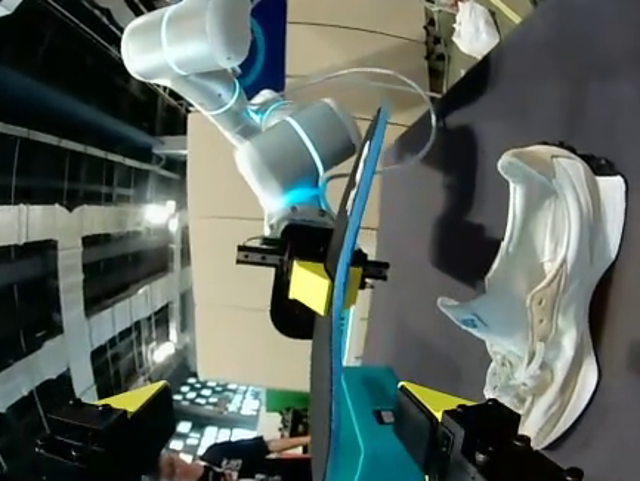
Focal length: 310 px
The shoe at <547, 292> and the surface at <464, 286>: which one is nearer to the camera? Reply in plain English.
The closer one is the shoe at <547, 292>.
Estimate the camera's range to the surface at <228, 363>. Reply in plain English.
2.6 m from the camera.
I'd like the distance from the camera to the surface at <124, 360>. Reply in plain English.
About 5.6 m from the camera.
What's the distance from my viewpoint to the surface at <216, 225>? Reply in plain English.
2.3 m, roughly.
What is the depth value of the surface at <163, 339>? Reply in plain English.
Close to 7.0 m.
